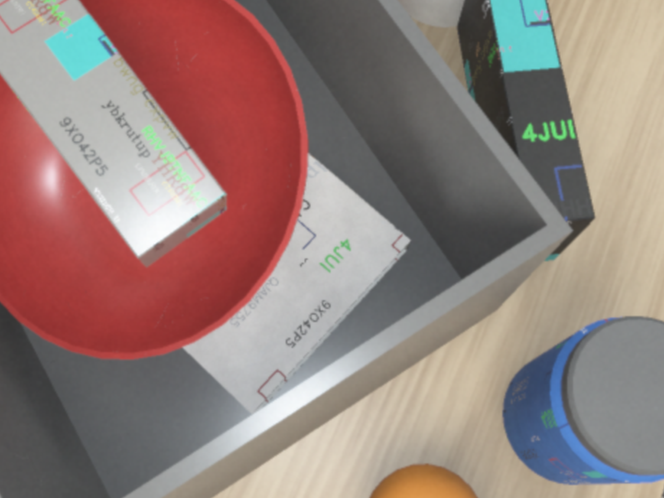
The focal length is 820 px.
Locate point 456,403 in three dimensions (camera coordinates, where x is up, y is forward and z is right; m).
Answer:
(-0.093, 0.504, 0.076)

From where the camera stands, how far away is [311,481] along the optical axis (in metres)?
0.491

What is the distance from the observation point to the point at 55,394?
1.629ft

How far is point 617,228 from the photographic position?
21.06 inches

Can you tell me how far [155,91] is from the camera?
17.78 inches

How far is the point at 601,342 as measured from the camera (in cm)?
37.6

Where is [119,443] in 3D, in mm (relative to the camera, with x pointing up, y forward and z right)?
(-113, 494, -124)

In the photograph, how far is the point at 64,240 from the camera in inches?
17.97

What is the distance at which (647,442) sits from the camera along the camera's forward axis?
0.364 meters

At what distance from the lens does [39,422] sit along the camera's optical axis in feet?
1.419
